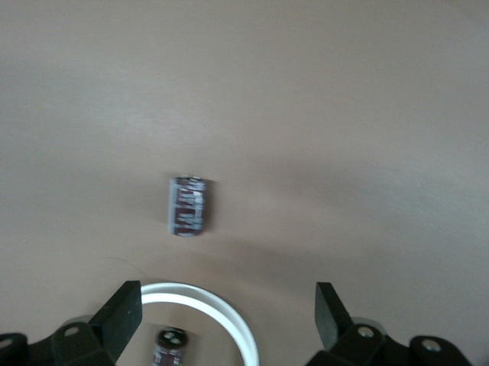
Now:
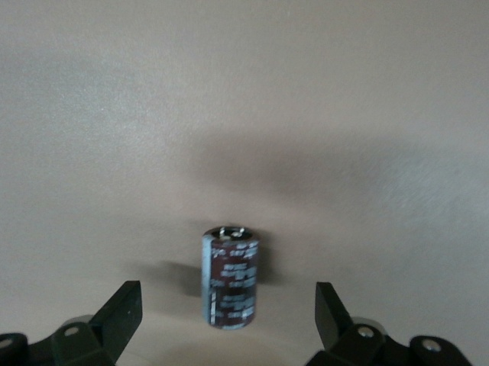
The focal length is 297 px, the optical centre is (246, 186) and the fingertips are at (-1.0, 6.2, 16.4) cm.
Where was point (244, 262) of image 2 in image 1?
[195, 191]
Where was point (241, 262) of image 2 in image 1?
[193, 191]
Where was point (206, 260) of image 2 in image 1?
[171, 191]
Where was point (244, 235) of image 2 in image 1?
[198, 180]
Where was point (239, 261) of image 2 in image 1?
[192, 191]
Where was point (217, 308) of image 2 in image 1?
[176, 221]
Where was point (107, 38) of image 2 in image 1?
[105, 56]
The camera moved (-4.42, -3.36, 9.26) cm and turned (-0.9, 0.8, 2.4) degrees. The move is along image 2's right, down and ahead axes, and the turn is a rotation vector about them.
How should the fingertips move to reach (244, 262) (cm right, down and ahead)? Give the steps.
Match in image 1: (195, 191)
Lens distortion: small
Corrected for the turn = (195, 191) rotated by (0.9, -0.8, -2.4) degrees = (191, 189)
Disparity in y = 189 - 262 = -73 px
Pixels from centre = 189 - 186 = 3 px
Depth = (focal length × move down - pixels from centre × move ahead) / disparity = (297 × (-3.36) - 3 × 9.26) / (-73) = (-997.92 - 27.78) / (-73) = -1025.7 / (-73) = 14.1 cm
Right of the camera = (x - centre x) × depth / focal length = (244 - 246) × 14.1 / 297 = -0.1 cm
Down from the camera = (y - centre y) × depth / focal length = (262 - 186) × 14.1 / 297 = 3.6 cm
Offset = (right, down, depth) - fingertips = (-0.1, 3.6, 14.1) - (-1.0, 6.2, 16.4) = (0.9, -2.6, -2.3) cm
Between the fingers? no
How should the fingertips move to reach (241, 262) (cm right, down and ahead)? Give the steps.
Match in image 1: (193, 191)
Lens distortion: small
Corrected for the turn = (193, 191) rotated by (0.9, -0.8, -2.4) degrees = (189, 189)
Disparity in y = 189 - 262 = -73 px
Pixels from centre = 189 - 186 = 3 px
Depth = (focal length × move down - pixels from centre × move ahead) / disparity = (297 × (-3.36) - 3 × 9.26) / (-73) = (-997.92 - 27.78) / (-73) = -1025.7 / (-73) = 14.1 cm
Right of the camera = (x - centre x) × depth / focal length = (241 - 246) × 14.1 / 297 = -0.2 cm
Down from the camera = (y - centre y) × depth / focal length = (262 - 186) × 14.1 / 297 = 3.6 cm
Offset = (right, down, depth) - fingertips = (-0.2, 3.6, 14.1) - (-1.0, 6.2, 16.4) = (0.8, -2.6, -2.3) cm
Between the fingers? no
